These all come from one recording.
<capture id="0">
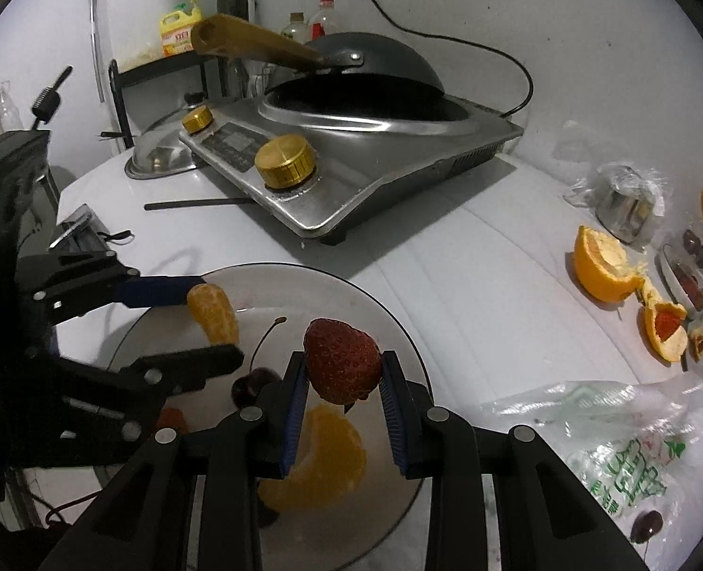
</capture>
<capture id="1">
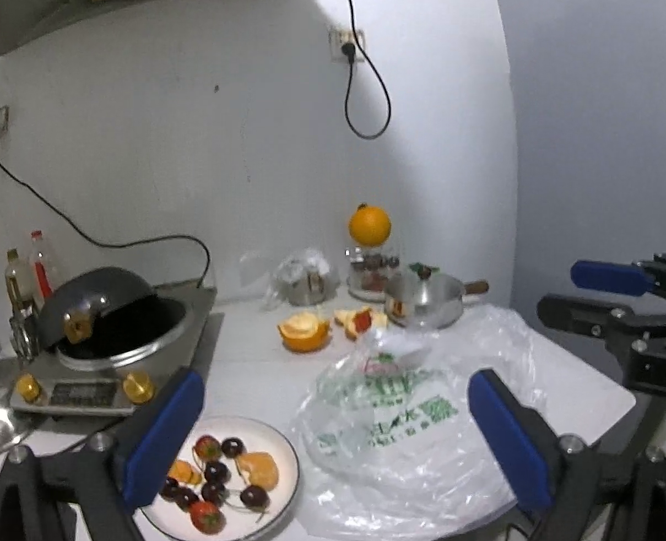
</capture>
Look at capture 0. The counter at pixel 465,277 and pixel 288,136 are 17.6 cm apart.
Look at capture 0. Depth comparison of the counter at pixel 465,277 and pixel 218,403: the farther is the counter at pixel 465,277.
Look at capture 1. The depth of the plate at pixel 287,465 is 31.3 cm.
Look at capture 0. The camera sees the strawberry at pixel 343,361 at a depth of 10.3 cm.
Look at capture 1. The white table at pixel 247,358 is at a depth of 57.5 cm.
